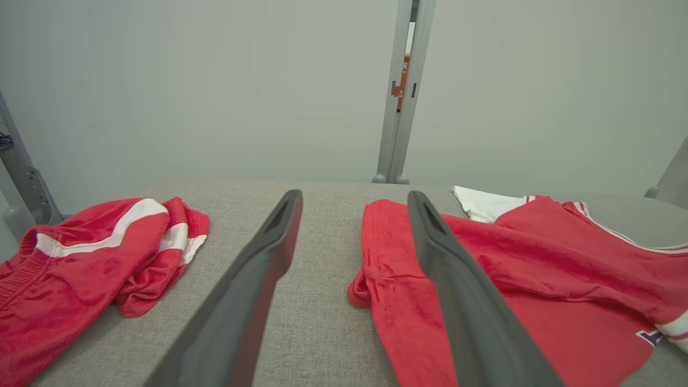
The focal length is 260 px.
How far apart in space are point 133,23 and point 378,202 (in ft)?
2.238

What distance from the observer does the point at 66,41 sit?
564mm

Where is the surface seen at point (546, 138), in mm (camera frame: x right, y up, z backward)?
(591, 133, -745)

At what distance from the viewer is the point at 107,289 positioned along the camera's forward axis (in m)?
0.193

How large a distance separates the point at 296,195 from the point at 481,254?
8.48 inches

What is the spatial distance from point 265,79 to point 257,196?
38.1cm

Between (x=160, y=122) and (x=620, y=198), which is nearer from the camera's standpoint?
(x=620, y=198)

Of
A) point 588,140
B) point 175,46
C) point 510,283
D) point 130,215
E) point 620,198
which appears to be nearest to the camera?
point 510,283

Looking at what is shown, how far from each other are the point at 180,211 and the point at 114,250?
7.3 cm

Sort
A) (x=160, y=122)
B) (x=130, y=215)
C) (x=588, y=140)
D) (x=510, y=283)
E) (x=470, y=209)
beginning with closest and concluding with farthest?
(x=510, y=283), (x=130, y=215), (x=470, y=209), (x=160, y=122), (x=588, y=140)

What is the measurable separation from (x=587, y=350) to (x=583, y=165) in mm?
861

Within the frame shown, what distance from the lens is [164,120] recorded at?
2.174 ft

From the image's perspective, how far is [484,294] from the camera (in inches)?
2.45

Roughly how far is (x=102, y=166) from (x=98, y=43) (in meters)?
0.326

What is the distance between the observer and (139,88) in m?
0.625

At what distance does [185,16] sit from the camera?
56.2cm

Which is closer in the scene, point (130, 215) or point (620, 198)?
point (130, 215)

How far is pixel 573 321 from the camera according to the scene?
20.0 centimetres

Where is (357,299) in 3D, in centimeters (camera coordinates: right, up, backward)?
(1.2, -9.7, -21.8)

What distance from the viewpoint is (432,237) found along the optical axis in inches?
3.13

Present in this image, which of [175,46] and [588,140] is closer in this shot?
[175,46]

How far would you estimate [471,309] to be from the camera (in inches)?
2.38

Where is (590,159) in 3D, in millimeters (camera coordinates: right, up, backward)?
(772, 78, -788)
